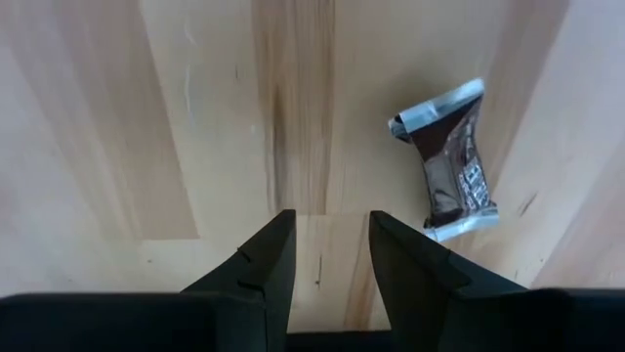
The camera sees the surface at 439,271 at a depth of 0.065 meters.
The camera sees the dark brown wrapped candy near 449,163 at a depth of 0.111 meters.
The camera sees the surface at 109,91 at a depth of 0.108 meters.
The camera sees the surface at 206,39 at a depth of 0.100 meters.
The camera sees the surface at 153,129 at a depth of 0.116 meters.
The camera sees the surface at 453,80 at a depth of 0.110 meters.
